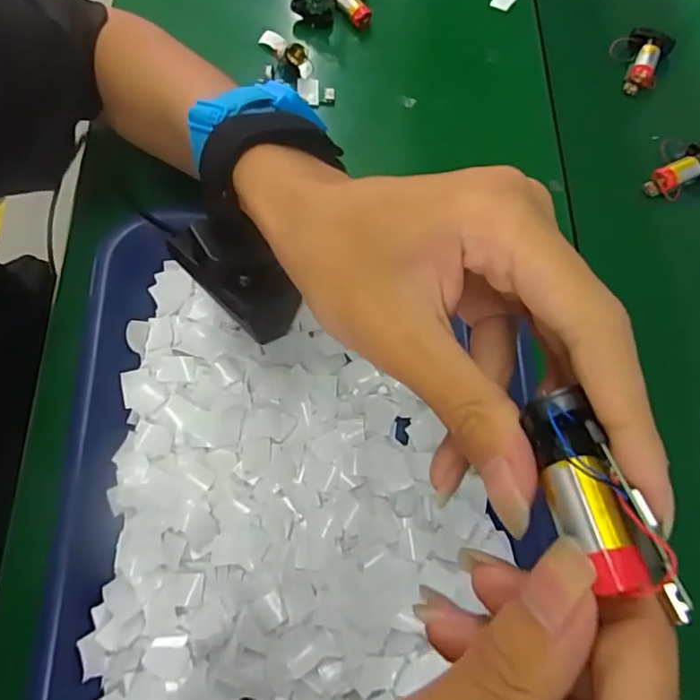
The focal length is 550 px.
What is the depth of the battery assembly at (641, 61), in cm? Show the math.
Endpoints: (658, 31), (624, 93)
True size ~ 5.5 cm
Size in pixels = sqrt((658 - 624)**2 + (93 - 31)**2) = 71 px
Distance from the camera = focal length * true size / size in pixels = 550 * 5.5 / 71 = 42.6 cm
